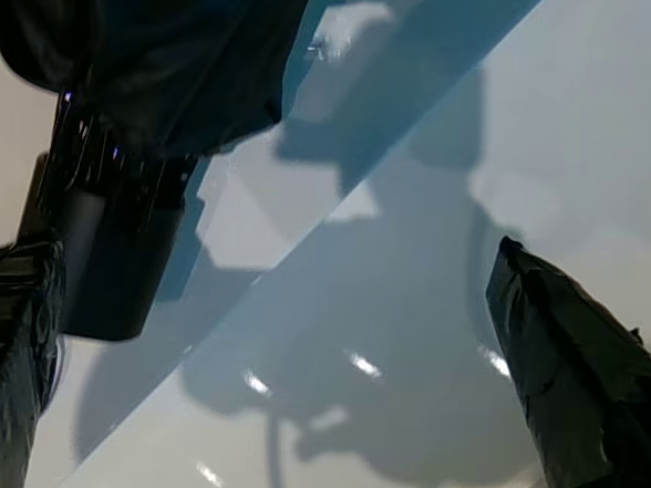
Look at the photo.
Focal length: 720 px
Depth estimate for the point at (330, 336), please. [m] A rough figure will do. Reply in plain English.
0.33 m or so.
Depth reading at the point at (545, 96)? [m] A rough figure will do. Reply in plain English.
0.31 m from the camera.
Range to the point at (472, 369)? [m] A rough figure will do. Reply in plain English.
It's 0.33 m away.
